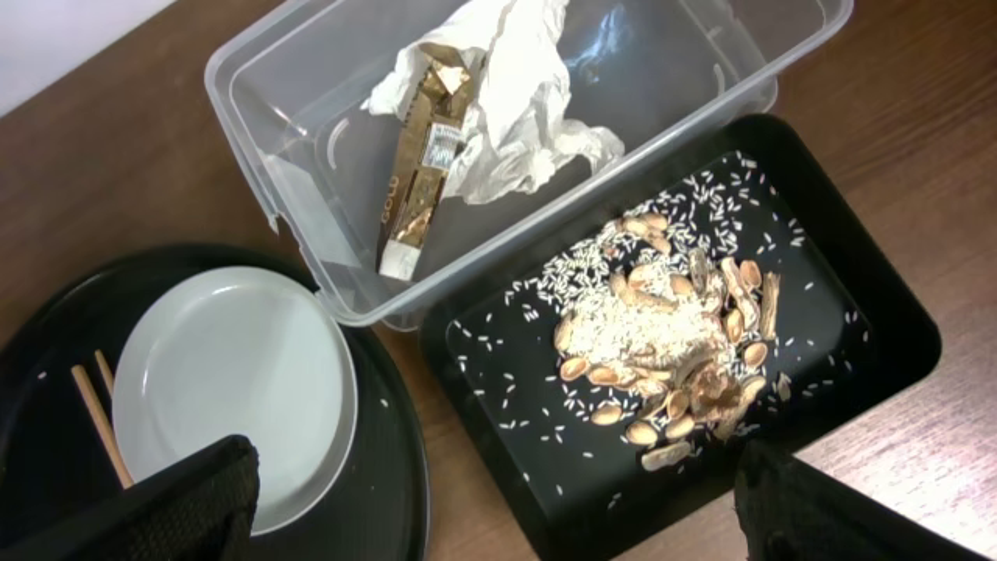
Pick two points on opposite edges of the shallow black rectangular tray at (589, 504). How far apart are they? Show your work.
True size ≈ 27.3 cm
Edge pixels: (479, 447), (860, 225)
Apparent size = √((860 − 479)² + (447 − 225)²) = 441 px
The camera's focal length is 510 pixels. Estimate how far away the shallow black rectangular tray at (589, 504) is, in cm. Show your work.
Distance = focal length × true size ÷ apparent size = 510 × 27.3 ÷ 441 = 31.6 cm
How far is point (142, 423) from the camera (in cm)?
36.9
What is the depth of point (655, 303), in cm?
34.1
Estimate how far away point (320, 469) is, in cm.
35.5
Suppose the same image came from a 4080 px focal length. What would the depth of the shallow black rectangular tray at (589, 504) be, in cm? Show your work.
Distance = focal length × true size ÷ apparent size = 4080 × 27.3 ÷ 441 = 252.6 cm
